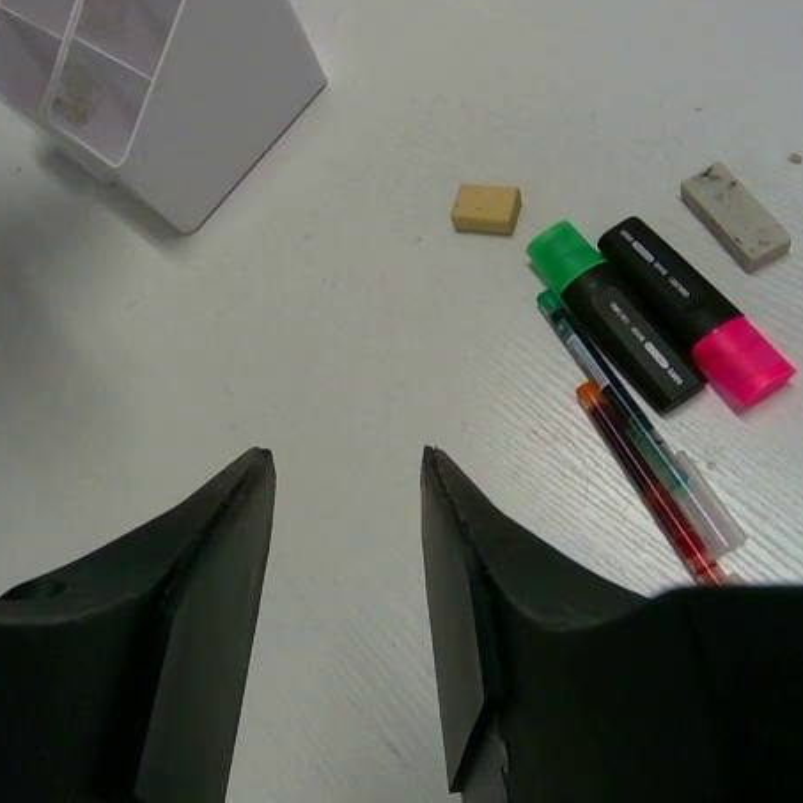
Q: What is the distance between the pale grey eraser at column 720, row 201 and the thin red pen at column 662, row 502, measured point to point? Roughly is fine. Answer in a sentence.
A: Taking depth into account, the pale grey eraser at column 720, row 201 and the thin red pen at column 662, row 502 are 15 centimeters apart.
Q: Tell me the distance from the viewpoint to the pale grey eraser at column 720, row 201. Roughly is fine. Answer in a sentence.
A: The distance between the lens and the pale grey eraser at column 720, row 201 is 32 centimeters.
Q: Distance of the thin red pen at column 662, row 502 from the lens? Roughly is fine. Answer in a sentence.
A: Looking through the camera, the thin red pen at column 662, row 502 is about 29 centimeters away.
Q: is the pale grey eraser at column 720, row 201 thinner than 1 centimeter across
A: No.
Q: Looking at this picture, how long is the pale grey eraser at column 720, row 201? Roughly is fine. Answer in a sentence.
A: The object referred to as the pale grey eraser at column 720, row 201 is roughly 6 centimeters long.
